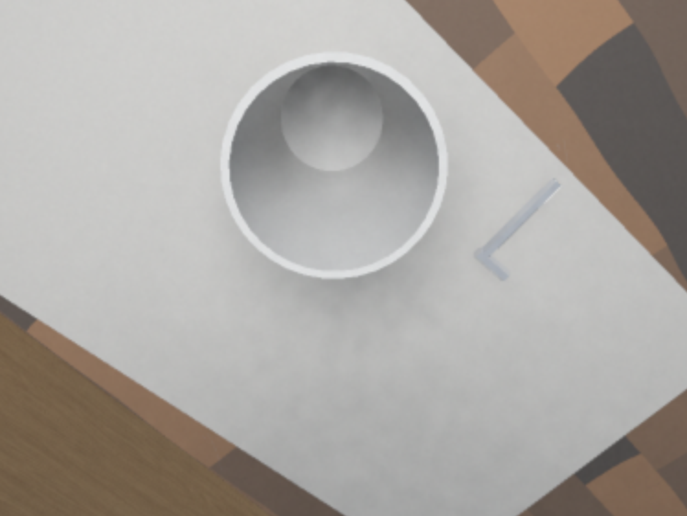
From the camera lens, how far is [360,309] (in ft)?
1.24

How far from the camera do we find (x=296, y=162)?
33.4 centimetres

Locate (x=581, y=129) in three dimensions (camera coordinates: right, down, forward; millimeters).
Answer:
(124, -66, 344)

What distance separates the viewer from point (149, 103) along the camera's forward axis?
0.33 meters

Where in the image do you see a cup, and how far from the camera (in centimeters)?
(333,164), 34.2 centimeters

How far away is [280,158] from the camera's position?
1.036 ft

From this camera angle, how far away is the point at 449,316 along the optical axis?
382 millimetres

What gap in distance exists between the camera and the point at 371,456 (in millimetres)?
420

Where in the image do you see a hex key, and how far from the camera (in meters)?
(511, 228), 0.355 meters

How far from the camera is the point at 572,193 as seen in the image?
35.5 cm

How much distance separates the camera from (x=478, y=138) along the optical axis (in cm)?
34.3

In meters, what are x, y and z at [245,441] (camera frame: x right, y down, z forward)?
(-0.065, 0.121, 0.413)
